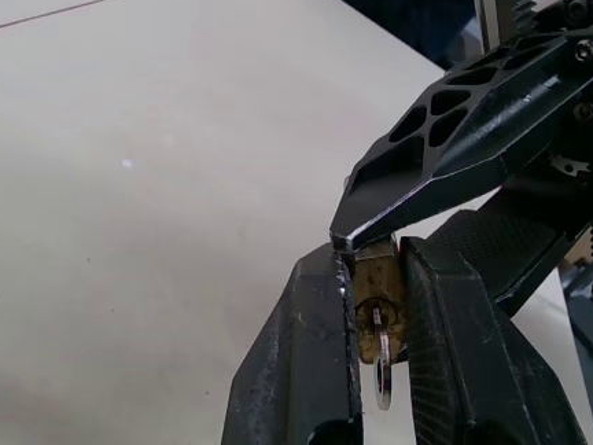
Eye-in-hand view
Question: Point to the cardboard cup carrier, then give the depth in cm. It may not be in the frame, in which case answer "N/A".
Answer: N/A

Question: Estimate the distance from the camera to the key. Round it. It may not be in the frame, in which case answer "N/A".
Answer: About 9 centimeters

